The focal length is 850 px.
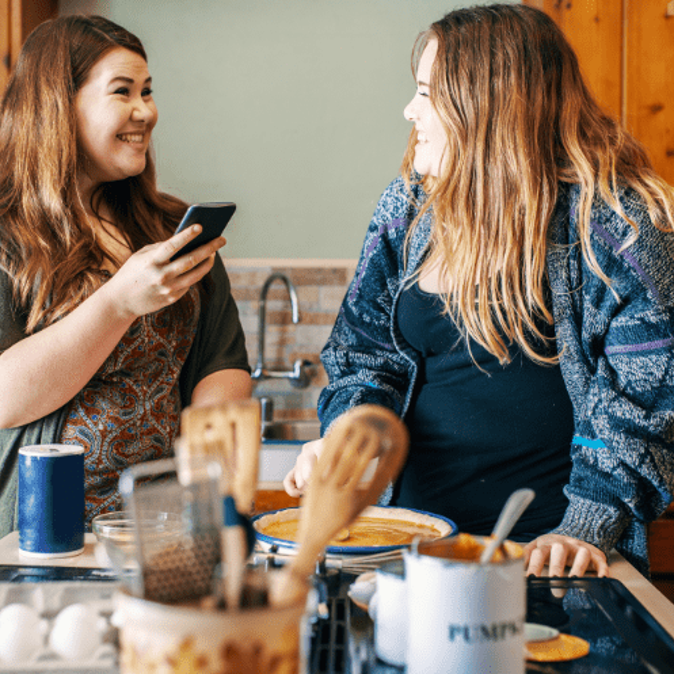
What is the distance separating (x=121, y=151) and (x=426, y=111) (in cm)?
54

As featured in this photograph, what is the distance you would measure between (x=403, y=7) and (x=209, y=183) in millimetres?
855

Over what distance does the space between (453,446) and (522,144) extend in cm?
46

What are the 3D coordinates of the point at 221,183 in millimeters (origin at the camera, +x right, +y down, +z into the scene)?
(-384, -510, 2838)

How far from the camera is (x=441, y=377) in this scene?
4.42 ft

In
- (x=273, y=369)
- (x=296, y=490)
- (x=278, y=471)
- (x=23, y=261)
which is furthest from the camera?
(x=273, y=369)

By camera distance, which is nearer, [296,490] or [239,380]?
[296,490]

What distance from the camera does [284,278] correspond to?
2.63 metres

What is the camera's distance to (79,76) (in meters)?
1.44

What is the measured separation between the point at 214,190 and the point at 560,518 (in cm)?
191

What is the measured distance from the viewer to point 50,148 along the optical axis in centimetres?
141

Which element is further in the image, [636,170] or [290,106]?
[290,106]

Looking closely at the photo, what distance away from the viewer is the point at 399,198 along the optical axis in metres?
1.40

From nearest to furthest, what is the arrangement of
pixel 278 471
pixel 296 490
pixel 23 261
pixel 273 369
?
pixel 296 490 → pixel 23 261 → pixel 278 471 → pixel 273 369

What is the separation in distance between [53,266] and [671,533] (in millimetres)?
1677

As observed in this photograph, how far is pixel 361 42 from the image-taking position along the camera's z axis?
2812 millimetres

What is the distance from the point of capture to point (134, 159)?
1.48m

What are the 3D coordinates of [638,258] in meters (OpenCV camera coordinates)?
(0.40, -0.10, 1.15)

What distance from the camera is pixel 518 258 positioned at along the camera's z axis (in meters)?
1.24

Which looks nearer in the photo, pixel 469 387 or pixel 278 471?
pixel 469 387

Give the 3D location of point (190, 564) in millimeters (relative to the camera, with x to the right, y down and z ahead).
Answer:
(-85, 133, 494)

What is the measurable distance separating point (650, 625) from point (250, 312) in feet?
7.02

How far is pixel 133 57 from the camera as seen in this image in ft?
4.87
